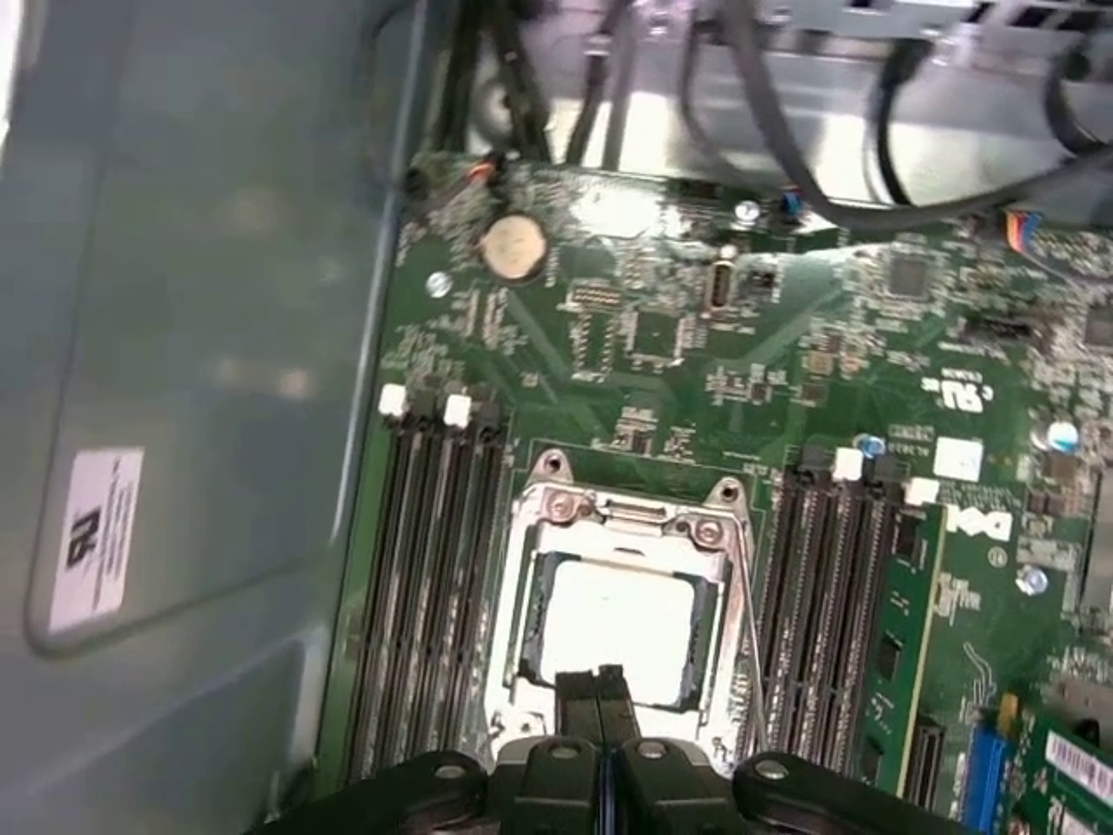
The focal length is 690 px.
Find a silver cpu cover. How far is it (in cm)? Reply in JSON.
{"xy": [632, 581], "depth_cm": 21.0}
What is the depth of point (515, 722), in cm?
21.5
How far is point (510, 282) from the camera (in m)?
0.222
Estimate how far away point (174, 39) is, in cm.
11.7
